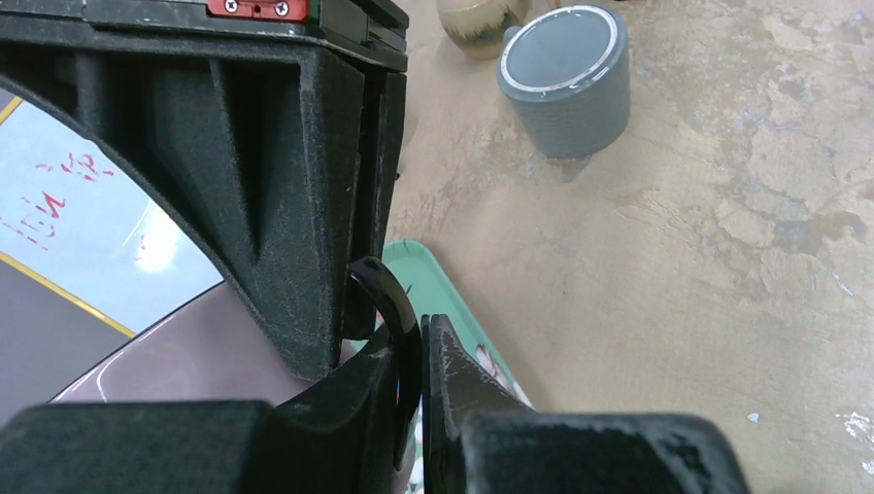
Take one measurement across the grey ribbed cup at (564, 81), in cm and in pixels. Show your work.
Real size ≈ 9.9 cm
Edges: (499, 85), (629, 79)
Size in the image = √((629 - 499)² + (85 - 79)²) = 130 px
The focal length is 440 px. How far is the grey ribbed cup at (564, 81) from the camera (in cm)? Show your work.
Distance = focal length · real size / size in the image = 440 · 9.9 / 130 = 33.5 cm
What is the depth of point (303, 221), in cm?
10.2
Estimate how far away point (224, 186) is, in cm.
10.5
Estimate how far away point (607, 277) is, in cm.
33.3
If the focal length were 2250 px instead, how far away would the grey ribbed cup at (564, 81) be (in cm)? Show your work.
Distance = focal length · real size / size in the image = 2250 · 9.9 / 130 = 171.3 cm
